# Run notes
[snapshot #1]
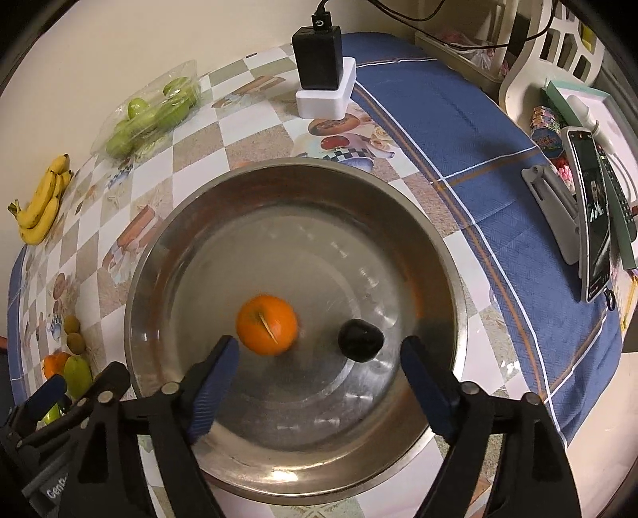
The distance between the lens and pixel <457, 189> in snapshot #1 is 0.18 m.
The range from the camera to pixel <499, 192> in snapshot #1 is 0.17 m.
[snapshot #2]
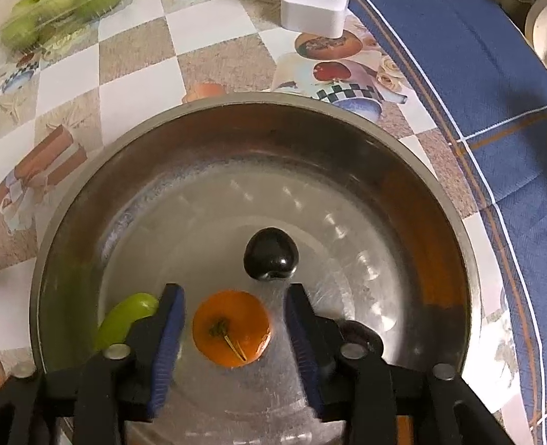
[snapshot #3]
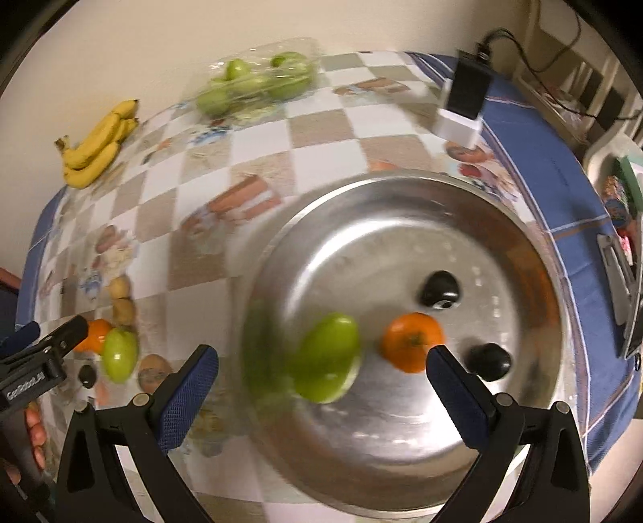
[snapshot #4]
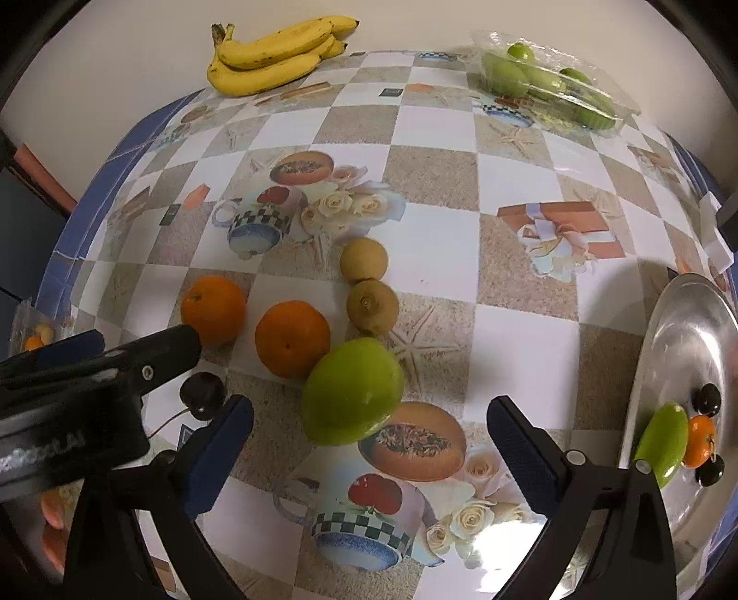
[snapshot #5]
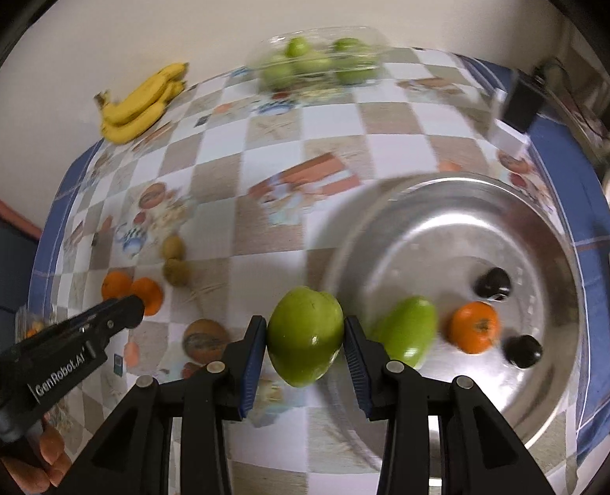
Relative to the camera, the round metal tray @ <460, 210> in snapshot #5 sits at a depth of 0.17 m.
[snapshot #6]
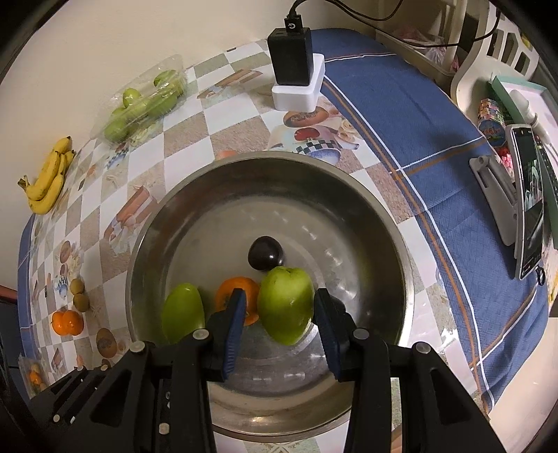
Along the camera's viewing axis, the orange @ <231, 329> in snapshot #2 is 0.13 m out.
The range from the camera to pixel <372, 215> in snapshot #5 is 0.16 m.
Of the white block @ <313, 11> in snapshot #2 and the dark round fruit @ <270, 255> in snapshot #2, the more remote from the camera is the white block.
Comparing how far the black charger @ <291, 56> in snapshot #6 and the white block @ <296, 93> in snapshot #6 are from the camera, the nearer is the black charger.
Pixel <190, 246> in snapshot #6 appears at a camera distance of 0.19 m.
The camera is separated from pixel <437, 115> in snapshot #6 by 0.19 m.
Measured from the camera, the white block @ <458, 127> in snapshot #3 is 0.19 m away.
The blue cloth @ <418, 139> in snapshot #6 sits 0.19 m from the camera.
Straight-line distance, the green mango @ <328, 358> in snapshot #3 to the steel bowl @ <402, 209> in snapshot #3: 0.12 m.
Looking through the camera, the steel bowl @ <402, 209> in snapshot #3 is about 0.18 m away.
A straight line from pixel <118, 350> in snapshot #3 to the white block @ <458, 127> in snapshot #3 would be 0.38 m long.
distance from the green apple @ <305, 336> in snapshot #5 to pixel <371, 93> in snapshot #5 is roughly 0.29 m
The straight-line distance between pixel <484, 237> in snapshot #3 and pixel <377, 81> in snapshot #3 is 0.26 m.
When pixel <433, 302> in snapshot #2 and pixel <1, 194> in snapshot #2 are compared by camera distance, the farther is pixel <1, 194> in snapshot #2.
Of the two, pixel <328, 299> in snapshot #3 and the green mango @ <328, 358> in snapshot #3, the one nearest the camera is the green mango @ <328, 358> in snapshot #3.
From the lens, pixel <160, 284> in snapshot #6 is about 0.18 m away.
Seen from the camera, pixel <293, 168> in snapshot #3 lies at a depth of 0.21 m.
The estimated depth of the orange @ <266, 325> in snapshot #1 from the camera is 0.14 m.
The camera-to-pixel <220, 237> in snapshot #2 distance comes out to 0.17 m.
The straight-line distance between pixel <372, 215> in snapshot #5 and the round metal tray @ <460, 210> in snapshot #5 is 0.09 m.
